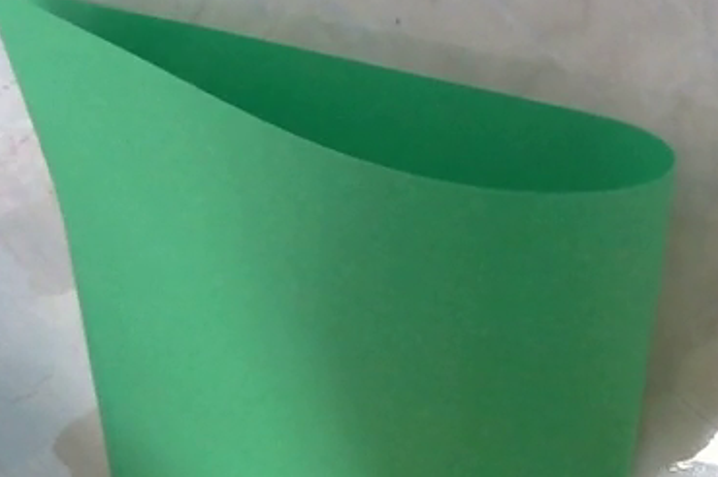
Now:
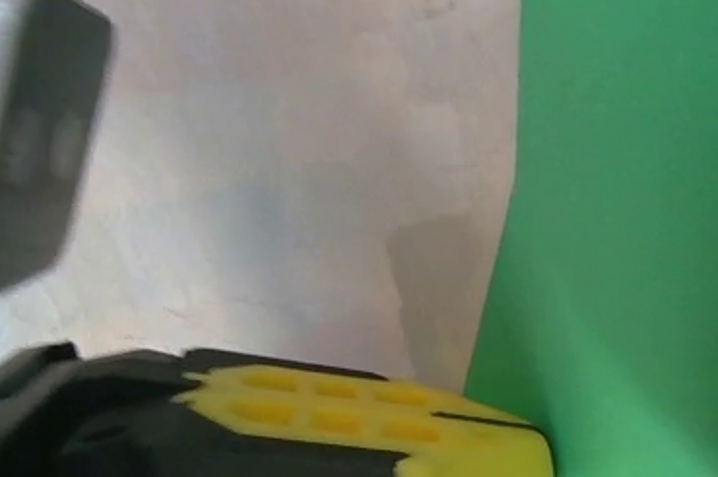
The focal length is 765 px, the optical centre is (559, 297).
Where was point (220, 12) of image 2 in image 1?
out of view
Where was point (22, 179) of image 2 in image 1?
out of view
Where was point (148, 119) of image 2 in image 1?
out of view
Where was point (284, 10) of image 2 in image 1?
out of view
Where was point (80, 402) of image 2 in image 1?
out of view
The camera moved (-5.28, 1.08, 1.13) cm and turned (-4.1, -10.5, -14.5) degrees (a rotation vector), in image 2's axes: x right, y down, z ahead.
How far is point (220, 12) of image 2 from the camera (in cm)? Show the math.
Same point in image 1: out of view, so can't triangulate
Estimated depth ~ 17.0 cm
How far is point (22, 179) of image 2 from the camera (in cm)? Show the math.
Same point in image 1: out of view, so can't triangulate
Estimated depth ~ 10.3 cm
